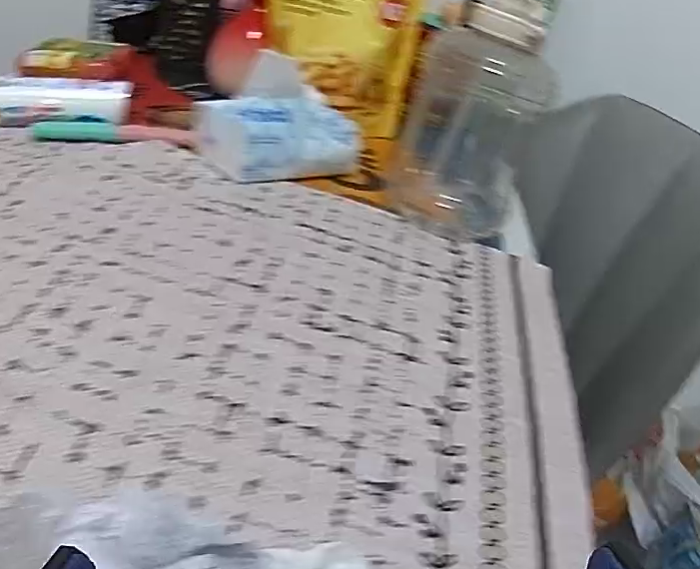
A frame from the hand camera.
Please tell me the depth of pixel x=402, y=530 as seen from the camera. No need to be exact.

It's about 27cm away.

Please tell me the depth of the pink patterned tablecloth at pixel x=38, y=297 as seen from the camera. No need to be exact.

It's about 33cm away.

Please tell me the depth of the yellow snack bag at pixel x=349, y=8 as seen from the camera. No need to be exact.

It's about 65cm away.

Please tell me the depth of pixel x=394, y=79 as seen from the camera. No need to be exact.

It's about 71cm away.

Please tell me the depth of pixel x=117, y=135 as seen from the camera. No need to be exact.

It's about 54cm away.

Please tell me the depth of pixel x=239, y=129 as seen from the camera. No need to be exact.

It's about 51cm away.

